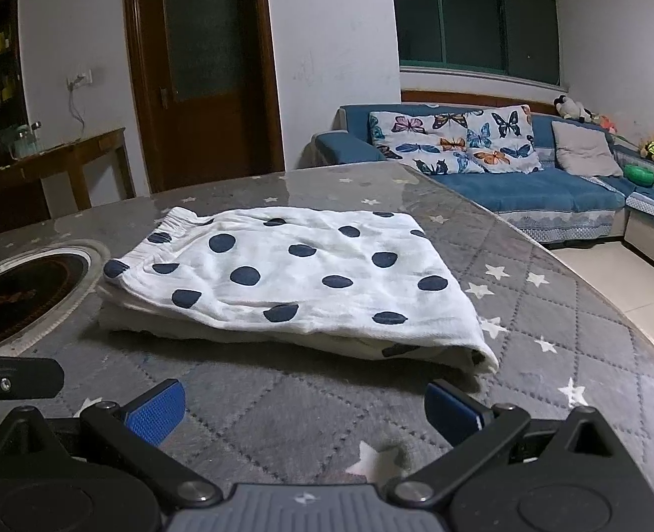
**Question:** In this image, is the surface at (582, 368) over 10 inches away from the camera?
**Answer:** No.

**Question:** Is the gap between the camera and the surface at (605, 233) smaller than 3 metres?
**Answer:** Yes.

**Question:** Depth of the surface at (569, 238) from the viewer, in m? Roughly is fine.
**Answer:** About 1.73 metres from the camera.

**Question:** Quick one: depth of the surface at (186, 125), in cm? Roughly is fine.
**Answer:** Roughly 222 centimetres.

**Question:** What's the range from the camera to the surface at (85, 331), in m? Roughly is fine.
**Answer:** 0.24 metres or so.

